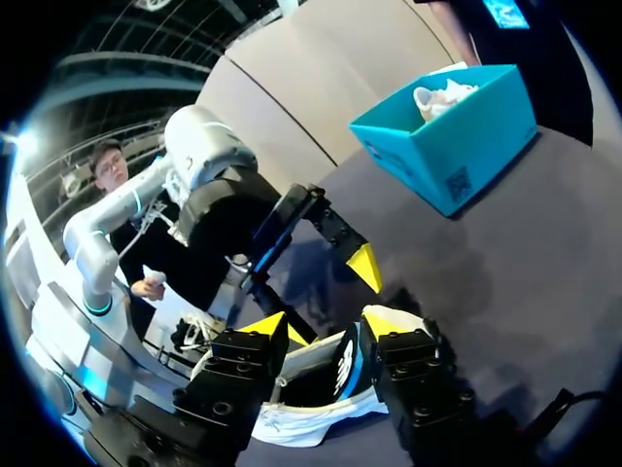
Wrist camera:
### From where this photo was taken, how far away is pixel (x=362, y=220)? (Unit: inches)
Around 16.7 in.

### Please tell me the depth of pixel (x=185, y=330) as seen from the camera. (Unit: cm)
Around 176.0 cm.

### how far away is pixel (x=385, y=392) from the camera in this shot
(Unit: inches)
Around 2.4 in.

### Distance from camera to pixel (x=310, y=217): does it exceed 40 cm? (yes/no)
No.

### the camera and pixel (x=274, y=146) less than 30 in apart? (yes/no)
No.

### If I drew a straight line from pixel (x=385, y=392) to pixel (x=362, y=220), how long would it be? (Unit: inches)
Around 14.9 in.

